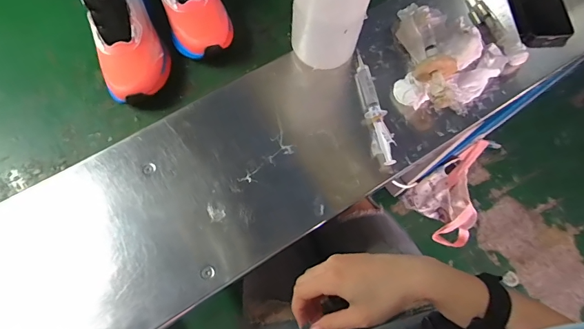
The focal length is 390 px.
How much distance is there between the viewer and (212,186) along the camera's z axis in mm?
501

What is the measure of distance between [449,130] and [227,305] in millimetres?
809

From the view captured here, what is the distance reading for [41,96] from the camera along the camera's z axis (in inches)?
22.03

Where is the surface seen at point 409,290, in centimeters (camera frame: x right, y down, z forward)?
(11.4, 12.2, 38.0)

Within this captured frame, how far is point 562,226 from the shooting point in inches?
50.88

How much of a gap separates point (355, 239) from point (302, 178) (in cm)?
18.3

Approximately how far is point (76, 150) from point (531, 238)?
4.275ft

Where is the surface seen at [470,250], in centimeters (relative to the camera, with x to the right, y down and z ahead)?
(56.0, 27.1, 123.4)

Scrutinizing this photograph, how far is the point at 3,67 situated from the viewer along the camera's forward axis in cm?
56.9

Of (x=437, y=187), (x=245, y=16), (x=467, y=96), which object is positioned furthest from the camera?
(x=437, y=187)

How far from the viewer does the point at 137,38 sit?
0.533m

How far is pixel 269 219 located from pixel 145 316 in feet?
0.597

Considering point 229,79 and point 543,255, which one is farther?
point 543,255

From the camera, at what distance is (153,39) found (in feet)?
1.826

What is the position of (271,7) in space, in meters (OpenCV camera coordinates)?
(-0.033, -0.252, 0.627)

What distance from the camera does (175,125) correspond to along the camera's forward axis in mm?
529

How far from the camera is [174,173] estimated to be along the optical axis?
50.7cm

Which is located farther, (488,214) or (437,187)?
(488,214)

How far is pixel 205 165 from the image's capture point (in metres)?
0.509

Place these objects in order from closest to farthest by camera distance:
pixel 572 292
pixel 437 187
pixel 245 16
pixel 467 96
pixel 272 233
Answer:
pixel 272 233 → pixel 467 96 → pixel 245 16 → pixel 437 187 → pixel 572 292

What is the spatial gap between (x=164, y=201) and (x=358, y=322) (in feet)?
0.898

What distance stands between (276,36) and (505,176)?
1067 millimetres

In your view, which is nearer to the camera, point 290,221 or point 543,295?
point 290,221
